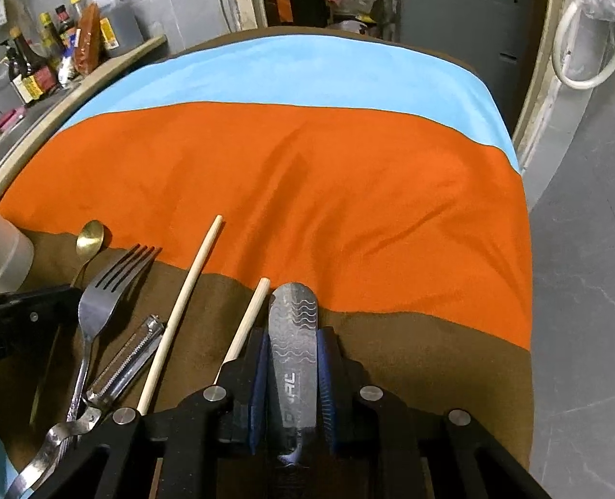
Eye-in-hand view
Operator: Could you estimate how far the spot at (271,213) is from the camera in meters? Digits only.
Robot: 0.156
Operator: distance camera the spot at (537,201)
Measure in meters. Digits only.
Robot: 0.702
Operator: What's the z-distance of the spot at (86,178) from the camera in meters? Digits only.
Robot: 0.196
